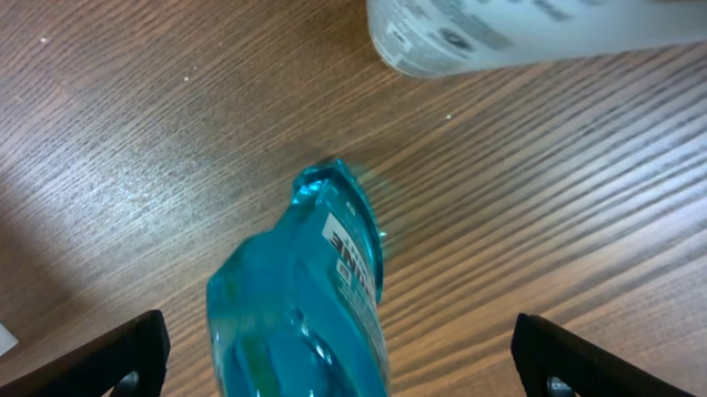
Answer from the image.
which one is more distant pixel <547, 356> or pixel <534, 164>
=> pixel <534, 164>
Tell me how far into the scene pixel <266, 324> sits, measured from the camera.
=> 7.8 centimetres
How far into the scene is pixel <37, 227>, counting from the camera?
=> 21.9 centimetres
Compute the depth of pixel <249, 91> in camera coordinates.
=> 18.8 centimetres
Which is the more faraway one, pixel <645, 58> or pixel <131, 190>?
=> pixel <131, 190>
